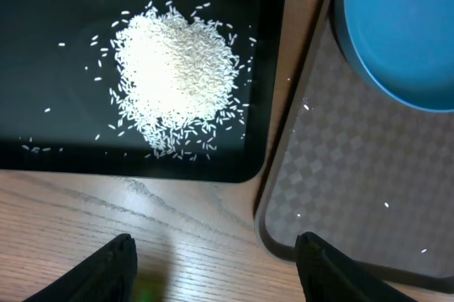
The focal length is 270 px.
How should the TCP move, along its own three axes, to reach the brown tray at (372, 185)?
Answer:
Right by 17 cm / down by 9 cm / forward by 18 cm
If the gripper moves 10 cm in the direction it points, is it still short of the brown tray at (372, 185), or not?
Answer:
Yep
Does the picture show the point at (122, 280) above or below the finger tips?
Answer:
Below
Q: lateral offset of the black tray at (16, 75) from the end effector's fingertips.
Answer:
Left by 17 cm
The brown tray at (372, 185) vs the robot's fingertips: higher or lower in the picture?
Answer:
Higher
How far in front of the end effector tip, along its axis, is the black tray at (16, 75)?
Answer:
About 17 cm
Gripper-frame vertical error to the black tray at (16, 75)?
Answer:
Up by 3 cm
